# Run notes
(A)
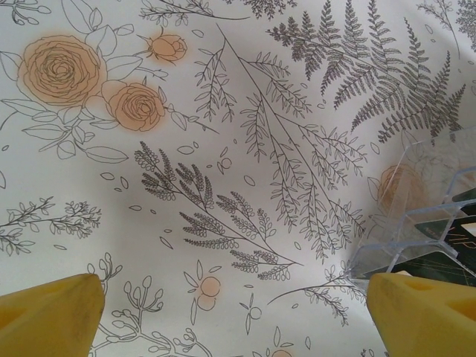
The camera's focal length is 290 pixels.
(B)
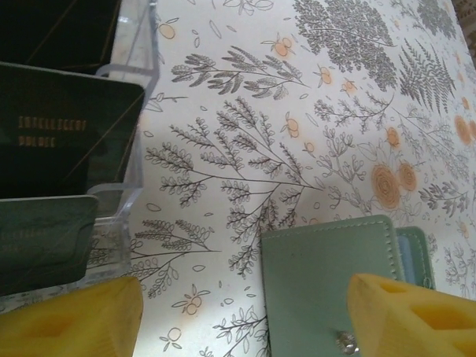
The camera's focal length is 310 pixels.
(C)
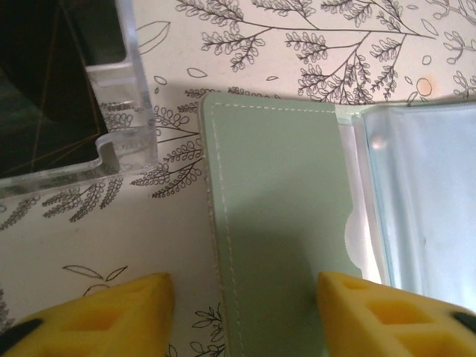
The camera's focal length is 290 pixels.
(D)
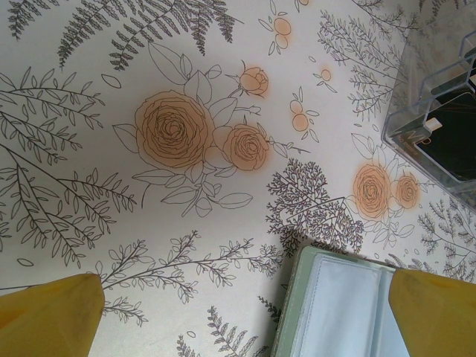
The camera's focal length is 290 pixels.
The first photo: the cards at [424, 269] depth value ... 5.7 inches
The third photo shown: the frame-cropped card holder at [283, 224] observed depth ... 3.5 inches
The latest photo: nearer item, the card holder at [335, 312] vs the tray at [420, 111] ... the card holder
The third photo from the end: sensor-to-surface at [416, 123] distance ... 12.5 inches
